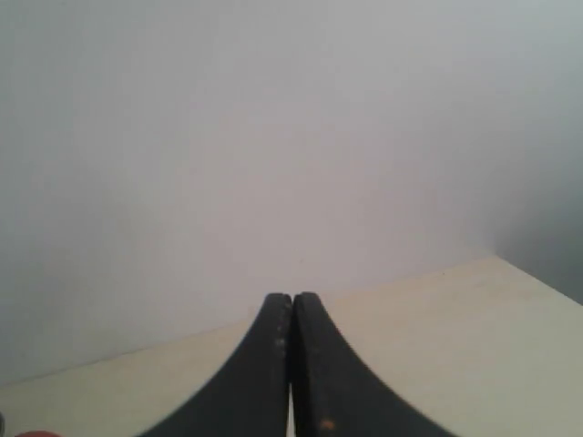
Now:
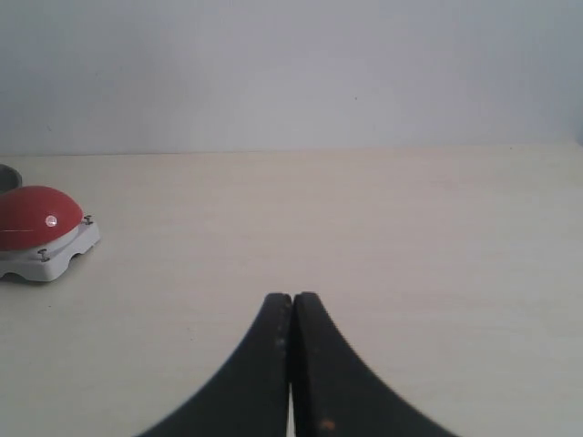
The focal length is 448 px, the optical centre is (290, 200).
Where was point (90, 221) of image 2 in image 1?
out of view
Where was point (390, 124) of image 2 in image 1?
[344, 280]
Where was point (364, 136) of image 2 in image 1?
[325, 295]
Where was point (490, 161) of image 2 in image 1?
[437, 296]
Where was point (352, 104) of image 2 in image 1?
[307, 271]
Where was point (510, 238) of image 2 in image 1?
[469, 377]
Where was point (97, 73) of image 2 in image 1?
[75, 298]
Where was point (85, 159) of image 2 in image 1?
[70, 381]
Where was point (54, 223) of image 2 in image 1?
out of view
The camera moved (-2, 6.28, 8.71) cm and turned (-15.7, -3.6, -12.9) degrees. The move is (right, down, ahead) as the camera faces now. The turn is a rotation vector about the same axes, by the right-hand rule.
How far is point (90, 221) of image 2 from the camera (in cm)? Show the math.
Same point in image 1: out of view, so can't triangulate
Depth by eye: about 49.2 cm
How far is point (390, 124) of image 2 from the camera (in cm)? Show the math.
Same point in image 1: (344, 280)
Lens distortion: small
With the camera's turn undone = (344, 280) rotated by (15.7, 3.6, 12.9) degrees = (366, 171)
Shift in y = 171 - 124 = 47 px
Pixels from centre = 171 - 200 = -29 px
Depth = (focal length * move down - pixels from centre * move ahead) / shift = (448 * 6.28 - (-29) * 8.71) / 47 = (2813.44 - (-252.59)) / 47 = 3066.03 / 47 = 65.2 cm
